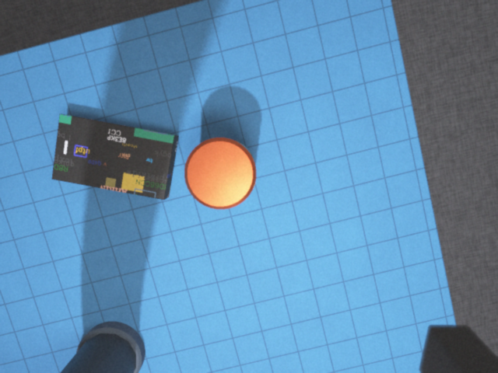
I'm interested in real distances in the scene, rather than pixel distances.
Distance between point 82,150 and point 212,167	191 mm
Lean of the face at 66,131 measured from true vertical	90°
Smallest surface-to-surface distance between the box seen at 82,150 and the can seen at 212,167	33 mm
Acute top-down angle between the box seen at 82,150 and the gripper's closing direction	10°
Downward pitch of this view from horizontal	83°
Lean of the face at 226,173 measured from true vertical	90°
